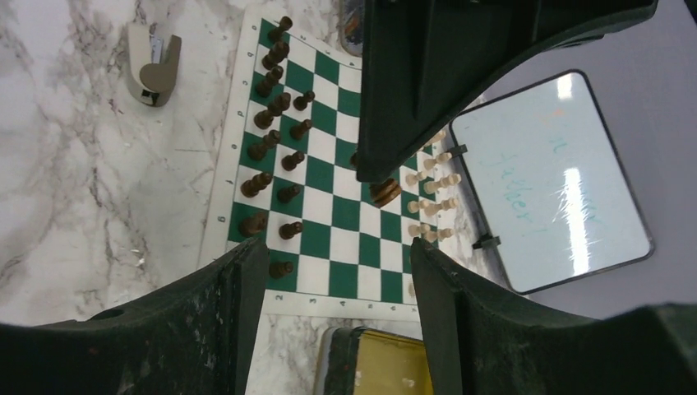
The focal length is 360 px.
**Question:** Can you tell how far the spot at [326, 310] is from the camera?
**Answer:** Approximately 35.9 centimeters.

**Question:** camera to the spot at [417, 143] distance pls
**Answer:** The spot at [417, 143] sits about 15.1 centimeters away.

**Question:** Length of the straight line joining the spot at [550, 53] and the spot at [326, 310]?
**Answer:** Best guess: 61.0 centimeters.

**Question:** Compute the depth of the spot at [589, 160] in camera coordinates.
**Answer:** The camera is 52.0 centimeters from the spot at [589, 160].

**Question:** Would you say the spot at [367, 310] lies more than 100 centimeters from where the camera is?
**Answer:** no

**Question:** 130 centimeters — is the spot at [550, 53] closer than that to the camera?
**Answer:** yes

